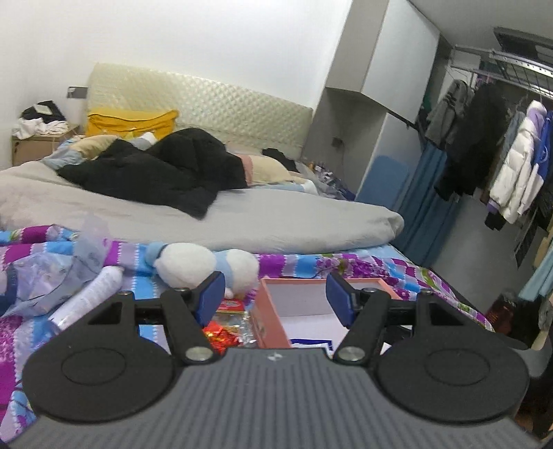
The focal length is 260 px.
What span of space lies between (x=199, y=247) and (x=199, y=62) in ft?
5.547

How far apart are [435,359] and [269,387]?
0.140ft

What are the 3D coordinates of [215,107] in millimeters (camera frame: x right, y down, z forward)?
(-455, -817, 1769)

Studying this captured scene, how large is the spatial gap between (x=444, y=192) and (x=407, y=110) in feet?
2.957

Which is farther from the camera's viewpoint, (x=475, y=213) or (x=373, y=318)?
(x=475, y=213)

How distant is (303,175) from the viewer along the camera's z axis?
5.191ft

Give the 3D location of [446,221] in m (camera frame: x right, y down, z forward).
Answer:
(1.659, 0.041, 2.132)

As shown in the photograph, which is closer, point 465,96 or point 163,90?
point 465,96

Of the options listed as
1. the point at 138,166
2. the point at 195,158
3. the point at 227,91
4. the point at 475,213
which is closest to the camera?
the point at 138,166

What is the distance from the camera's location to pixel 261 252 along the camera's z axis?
74.1 cm

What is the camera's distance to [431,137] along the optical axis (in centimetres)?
147.9

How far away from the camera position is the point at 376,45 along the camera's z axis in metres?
1.518

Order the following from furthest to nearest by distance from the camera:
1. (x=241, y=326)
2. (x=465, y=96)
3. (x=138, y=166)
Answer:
(x=465, y=96) > (x=138, y=166) > (x=241, y=326)

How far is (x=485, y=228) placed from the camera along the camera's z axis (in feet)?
5.990

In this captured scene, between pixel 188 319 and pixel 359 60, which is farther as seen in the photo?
pixel 359 60

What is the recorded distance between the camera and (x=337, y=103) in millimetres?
2167

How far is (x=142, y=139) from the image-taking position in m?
1.038

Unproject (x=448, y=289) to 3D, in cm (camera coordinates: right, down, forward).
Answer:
(76.6, 32.7, 93.8)

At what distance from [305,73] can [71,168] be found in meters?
1.961

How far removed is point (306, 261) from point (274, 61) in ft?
5.891

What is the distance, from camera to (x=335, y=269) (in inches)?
30.50

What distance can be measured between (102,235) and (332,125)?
2202mm

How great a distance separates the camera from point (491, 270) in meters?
1.723
